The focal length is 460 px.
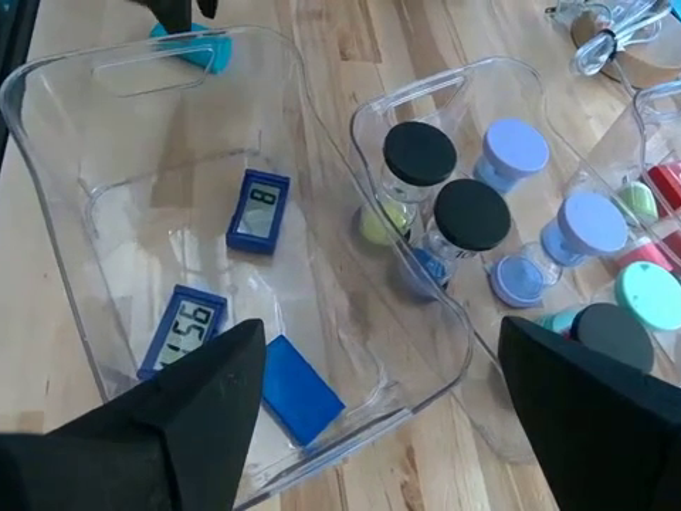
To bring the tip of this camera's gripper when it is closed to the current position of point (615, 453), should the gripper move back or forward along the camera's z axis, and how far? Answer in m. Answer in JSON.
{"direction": "back", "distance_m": 0.041}

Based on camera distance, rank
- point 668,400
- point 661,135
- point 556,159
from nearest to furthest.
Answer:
point 668,400, point 556,159, point 661,135

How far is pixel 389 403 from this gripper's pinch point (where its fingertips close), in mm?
217

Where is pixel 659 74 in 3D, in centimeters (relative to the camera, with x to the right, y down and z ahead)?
(36.5, -20.7, 51.7)

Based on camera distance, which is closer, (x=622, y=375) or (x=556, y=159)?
(x=622, y=375)

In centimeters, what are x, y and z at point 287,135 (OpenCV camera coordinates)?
(-4.6, -10.4, 40.0)

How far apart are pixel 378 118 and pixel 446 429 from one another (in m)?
0.210

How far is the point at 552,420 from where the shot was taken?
8.4 cm

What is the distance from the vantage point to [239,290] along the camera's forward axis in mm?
326

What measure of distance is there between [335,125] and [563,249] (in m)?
0.223

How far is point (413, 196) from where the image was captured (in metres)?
0.286

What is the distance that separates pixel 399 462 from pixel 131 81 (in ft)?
0.973

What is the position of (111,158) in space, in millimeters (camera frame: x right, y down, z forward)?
(-177, -75, 355)

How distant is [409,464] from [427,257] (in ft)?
0.446

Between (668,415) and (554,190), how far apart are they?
41.1cm

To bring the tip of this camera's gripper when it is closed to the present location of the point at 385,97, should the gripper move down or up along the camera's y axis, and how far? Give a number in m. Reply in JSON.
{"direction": "up", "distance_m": 0.121}

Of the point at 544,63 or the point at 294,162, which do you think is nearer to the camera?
the point at 294,162

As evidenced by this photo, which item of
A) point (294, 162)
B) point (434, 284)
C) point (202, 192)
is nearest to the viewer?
point (434, 284)

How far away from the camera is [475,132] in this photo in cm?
42.2

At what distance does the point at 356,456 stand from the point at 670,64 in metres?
0.553

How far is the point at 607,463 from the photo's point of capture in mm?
70

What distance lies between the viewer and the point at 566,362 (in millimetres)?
79

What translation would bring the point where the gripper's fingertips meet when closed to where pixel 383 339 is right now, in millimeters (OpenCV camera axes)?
(19, 42, 221)

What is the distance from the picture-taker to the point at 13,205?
0.323 metres

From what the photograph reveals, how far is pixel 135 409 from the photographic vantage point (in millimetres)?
64

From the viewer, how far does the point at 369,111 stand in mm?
288

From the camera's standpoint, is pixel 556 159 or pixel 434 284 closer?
pixel 434 284
